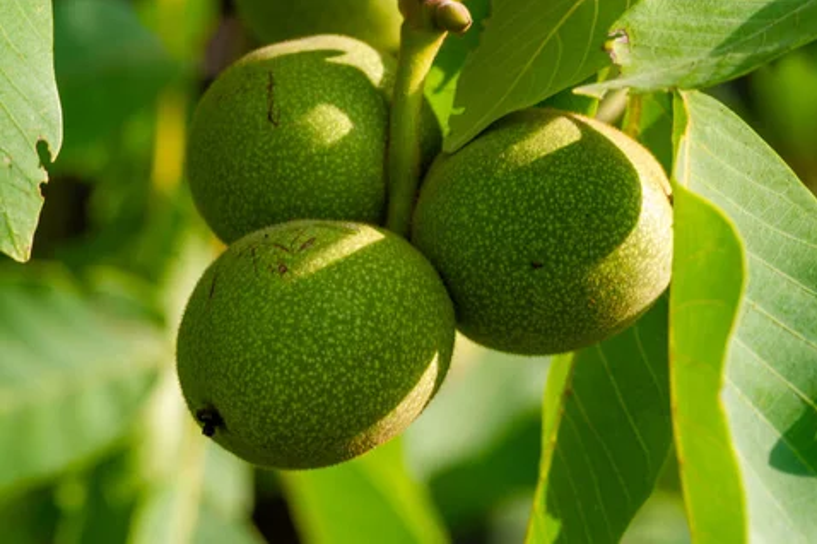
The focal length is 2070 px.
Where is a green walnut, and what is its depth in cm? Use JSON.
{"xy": [313, 344], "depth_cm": 33.0}
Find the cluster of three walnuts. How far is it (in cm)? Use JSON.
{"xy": [380, 293], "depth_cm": 33.5}
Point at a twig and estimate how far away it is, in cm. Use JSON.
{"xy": [407, 124], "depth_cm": 36.0}
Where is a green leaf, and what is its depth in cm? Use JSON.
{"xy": [583, 4], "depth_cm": 35.4}
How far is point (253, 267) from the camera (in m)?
0.335
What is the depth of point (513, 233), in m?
0.342
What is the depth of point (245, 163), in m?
0.358
